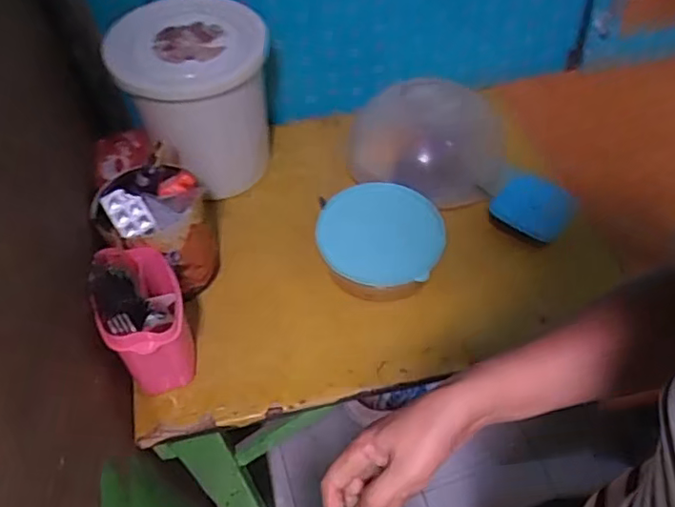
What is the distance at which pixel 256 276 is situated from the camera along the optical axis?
38.12 inches

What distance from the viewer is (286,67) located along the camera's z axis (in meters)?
1.098

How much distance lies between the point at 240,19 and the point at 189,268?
408mm

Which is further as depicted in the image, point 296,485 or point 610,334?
point 296,485

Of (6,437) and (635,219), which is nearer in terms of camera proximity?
(6,437)

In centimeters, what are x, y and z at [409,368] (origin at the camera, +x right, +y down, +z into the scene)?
(9.9, 15.8, 79.0)

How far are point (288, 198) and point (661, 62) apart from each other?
844 mm

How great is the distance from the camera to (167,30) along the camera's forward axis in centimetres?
90.8

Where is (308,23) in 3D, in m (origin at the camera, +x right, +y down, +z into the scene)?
(-0.056, -0.440, 1.095)

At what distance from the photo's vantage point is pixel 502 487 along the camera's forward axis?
136.1 centimetres

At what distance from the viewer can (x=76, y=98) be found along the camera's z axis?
946 millimetres

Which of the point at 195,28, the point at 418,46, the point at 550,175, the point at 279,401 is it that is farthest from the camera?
the point at 418,46

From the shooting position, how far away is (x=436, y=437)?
0.459m

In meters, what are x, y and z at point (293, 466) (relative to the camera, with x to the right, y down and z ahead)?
(-0.105, 0.503, 1.352)

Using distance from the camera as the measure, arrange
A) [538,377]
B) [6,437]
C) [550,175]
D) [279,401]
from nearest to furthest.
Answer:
[6,437]
[538,377]
[279,401]
[550,175]

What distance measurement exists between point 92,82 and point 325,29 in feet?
1.415

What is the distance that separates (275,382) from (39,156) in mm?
526

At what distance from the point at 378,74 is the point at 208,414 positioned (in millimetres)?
769

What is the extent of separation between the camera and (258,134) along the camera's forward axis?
3.334 feet

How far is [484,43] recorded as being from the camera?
1202 millimetres

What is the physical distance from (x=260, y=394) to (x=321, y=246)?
25.8 centimetres

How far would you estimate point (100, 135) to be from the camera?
0.946 m

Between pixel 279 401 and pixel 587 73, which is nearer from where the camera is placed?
pixel 279 401
